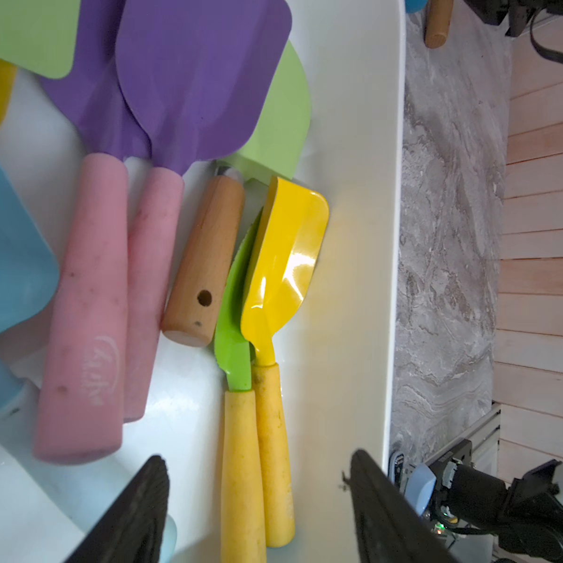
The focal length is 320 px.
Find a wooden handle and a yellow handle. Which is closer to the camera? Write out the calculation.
Wooden handle: pixel (196, 296), depth ≈ 13.8 cm
Yellow handle: pixel (246, 456), depth ≈ 16.9 cm
Compare the depths: 13.8 < 16.9
Closer to the camera: wooden handle
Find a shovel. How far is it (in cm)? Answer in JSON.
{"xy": [296, 209], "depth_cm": 18.0}
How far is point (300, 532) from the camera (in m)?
0.203
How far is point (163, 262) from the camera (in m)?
0.135
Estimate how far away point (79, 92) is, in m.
0.121
